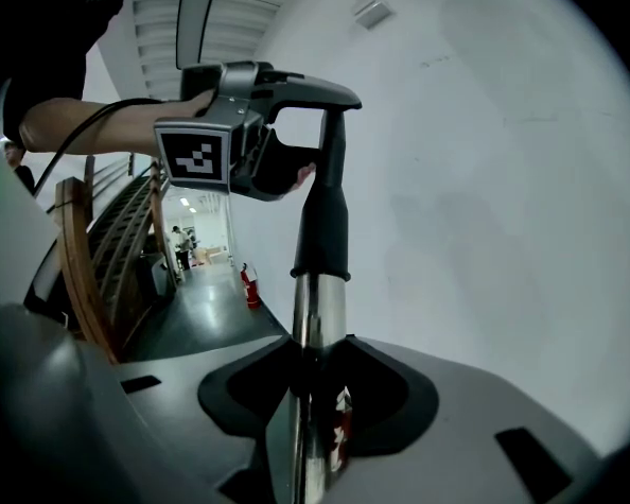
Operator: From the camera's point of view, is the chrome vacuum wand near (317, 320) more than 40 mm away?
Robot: yes
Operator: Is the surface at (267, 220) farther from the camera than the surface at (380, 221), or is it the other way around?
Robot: surface at (267, 220)
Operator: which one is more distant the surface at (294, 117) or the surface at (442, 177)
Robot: surface at (294, 117)
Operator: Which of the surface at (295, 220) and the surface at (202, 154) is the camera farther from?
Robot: surface at (295, 220)
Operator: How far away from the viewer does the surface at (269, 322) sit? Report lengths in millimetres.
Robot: 1431
